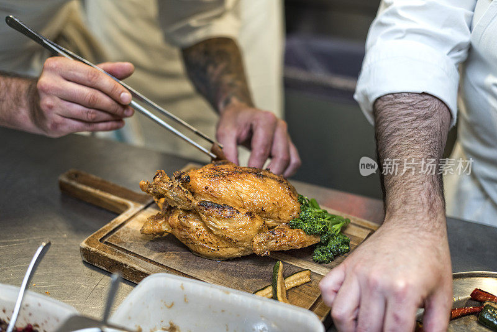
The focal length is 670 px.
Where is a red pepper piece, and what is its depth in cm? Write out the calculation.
Position in the image: (465, 311)
Edge pixels: (450, 314), (483, 308)
Size in pixels = sqrt((483 - 450)**2 + (314 - 308)**2) = 34 px
Physical size ~ 3.4 cm
Depth = focal length * physical size / size in pixels = 670 * 3.4 / 34 = 67.0 cm
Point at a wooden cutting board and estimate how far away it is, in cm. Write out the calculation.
Position in the image: (178, 257)
Edge pixels: (61, 189), (322, 276)
Size in pixels = sqrt((322 - 61)**2 + (276 - 189)**2) = 275 px
Physical size ~ 31.4 cm
Depth = focal length * physical size / size in pixels = 670 * 31.4 / 275 = 76.5 cm
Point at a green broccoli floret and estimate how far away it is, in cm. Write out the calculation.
Position in the image: (322, 229)
Edge pixels: (299, 195), (340, 254)
Size in pixels = sqrt((340 - 299)**2 + (254 - 195)**2) = 72 px
Physical size ~ 8.2 cm
Depth = focal length * physical size / size in pixels = 670 * 8.2 / 72 = 76.3 cm
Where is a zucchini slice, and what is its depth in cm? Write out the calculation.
Position in the image: (287, 283)
Edge pixels: (256, 295), (310, 273)
Size in pixels = sqrt((310 - 256)**2 + (295 - 273)**2) = 58 px
Physical size ~ 6.3 cm
Depth = focal length * physical size / size in pixels = 670 * 6.3 / 58 = 72.8 cm
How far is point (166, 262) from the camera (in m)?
0.751
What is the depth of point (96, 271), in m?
0.760
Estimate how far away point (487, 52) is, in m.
0.812
